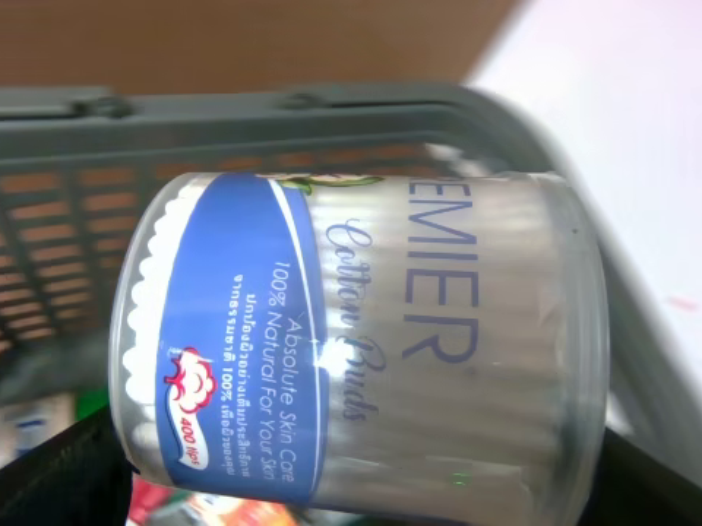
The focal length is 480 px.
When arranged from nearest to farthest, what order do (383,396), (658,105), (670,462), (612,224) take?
1. (383,396)
2. (670,462)
3. (658,105)
4. (612,224)

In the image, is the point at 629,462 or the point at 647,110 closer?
the point at 629,462

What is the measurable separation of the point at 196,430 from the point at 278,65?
0.434m

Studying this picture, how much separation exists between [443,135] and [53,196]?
0.243 meters

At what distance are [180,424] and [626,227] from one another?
556 millimetres

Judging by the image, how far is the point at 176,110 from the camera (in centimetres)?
23.8

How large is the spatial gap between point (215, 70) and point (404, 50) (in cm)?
20.9

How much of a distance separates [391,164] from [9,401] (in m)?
0.348

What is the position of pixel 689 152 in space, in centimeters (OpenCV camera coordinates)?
(32.8, -10.7, 46.9)

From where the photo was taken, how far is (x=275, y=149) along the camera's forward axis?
0.928 ft

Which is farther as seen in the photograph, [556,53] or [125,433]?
[556,53]

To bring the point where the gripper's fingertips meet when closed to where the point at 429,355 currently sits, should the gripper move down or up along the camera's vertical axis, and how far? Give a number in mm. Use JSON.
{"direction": "up", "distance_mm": 20}

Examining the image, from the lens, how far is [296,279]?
7.3 centimetres

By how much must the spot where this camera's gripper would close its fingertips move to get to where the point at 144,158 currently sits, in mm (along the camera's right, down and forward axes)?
(-106, -89, 153)

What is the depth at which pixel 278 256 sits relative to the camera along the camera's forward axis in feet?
0.243

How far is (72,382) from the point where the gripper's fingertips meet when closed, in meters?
0.369

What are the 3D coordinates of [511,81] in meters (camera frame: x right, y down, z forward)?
(0.205, -0.234, 0.616)

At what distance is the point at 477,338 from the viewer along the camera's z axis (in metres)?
0.070

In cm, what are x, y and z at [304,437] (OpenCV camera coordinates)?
(-0.7, 2.6, 7.1)

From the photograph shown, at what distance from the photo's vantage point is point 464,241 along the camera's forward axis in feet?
0.249

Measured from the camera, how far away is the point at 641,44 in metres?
0.490

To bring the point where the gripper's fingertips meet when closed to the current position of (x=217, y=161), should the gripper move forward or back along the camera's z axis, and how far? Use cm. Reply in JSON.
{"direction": "forward", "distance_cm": 17.8}

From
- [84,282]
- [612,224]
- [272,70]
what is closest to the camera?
[84,282]

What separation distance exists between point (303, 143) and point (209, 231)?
22.1cm

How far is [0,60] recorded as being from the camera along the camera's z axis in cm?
32.2

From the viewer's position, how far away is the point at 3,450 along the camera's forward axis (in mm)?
292
